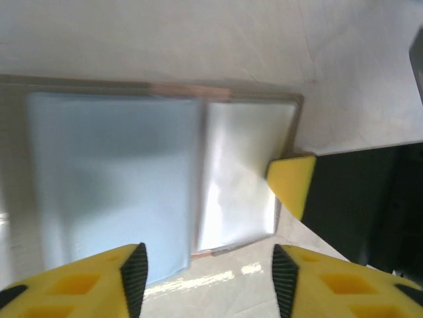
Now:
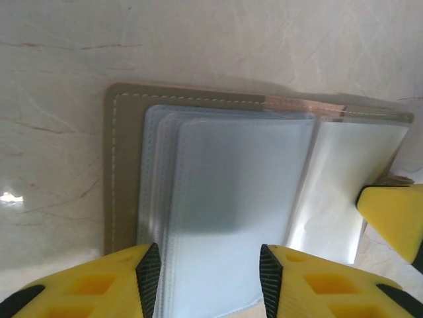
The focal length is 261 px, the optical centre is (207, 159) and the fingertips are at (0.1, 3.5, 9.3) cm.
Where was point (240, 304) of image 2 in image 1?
[161, 274]
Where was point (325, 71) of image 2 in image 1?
[210, 59]
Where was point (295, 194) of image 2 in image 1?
[198, 171]
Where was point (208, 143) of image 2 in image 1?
[91, 126]
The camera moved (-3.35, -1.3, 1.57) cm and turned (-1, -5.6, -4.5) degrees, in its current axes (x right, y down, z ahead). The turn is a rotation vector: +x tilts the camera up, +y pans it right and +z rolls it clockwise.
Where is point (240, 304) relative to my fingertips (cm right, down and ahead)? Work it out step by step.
Same point in image 1: (161, 274)
Lens distortion: small
Without the rotation = (161, 274) rotated by (1, 5.6, 4.5) degrees = (179, 264)
Parallax in x = 179 − 240 = -61 px
Pixels from centre = 179 − 207 = -28 px
Depth = (focal length × move right − pixels from centre × move ahead) ÷ parallax = (261 × (-3.35) − (-28) × 1.57) ÷ (-61) = (-874.35 − (-43.96)) ÷ (-61) = -830.39 ÷ (-61) = 13.6 cm
Right of the camera = (x − centre x) × depth ÷ focal length = (240 − 207) × 13.6 ÷ 261 = 1.7 cm
Down from the camera = (y − centre y) × depth ÷ focal length = (304 − 159) × 13.6 ÷ 261 = 7.6 cm
From the fingertips = (right, down, depth) − fingertips = (1.7, 7.6, 13.6) − (0.1, 3.5, 9.3) = (1.6, 4.1, 4.3) cm
Is that point where the fingertips would close? no
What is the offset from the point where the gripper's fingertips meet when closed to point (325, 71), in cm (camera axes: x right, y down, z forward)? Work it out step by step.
Same point in image 1: (210, 59)
Lens distortion: small
Without the rotation = (210, 59) rotated by (1, 5.6, 4.5) degrees = (244, 55)
Parallax in x = 244 − 325 = -81 px
Pixels from centre = 244 − 207 = 37 px
Depth = (focal length × move right − pixels from centre × move ahead) ÷ parallax = (261 × (-3.35) − 37 × 1.57) ÷ (-81) = (-874.35 − 58.09) ÷ (-81) = -932.44 ÷ (-81) = 11.5 cm
Right of the camera = (x − centre x) × depth ÷ focal length = (325 − 207) × 11.5 ÷ 261 = 5.2 cm
Down from the camera = (y − centre y) × depth ÷ focal length = (71 − 159) × 11.5 ÷ 261 = -3.9 cm
From the fingertips = (right, down, depth) − fingertips = (5.2, -3.9, 11.5) − (0.1, 3.5, 9.3) = (5.1, -7.4, 2.2) cm
Is that point where the fingertips would close? no
